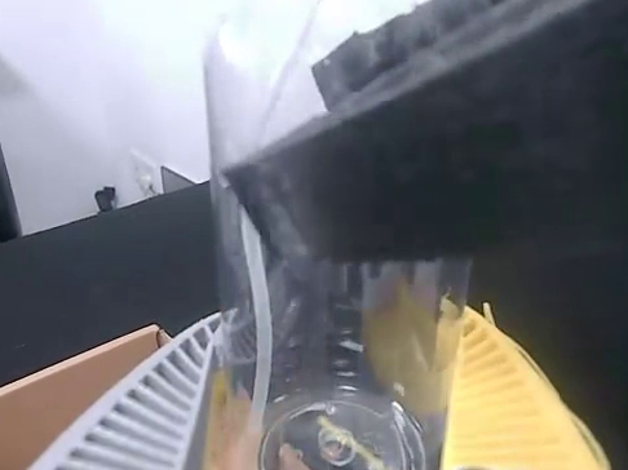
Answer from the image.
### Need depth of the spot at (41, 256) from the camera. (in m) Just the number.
0.445

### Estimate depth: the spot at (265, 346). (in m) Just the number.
0.106

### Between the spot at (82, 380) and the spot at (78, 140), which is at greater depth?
spot at (78, 140)

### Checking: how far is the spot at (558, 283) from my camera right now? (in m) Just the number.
0.407

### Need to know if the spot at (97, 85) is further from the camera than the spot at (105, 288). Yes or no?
Yes

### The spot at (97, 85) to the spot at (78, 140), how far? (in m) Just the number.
0.173

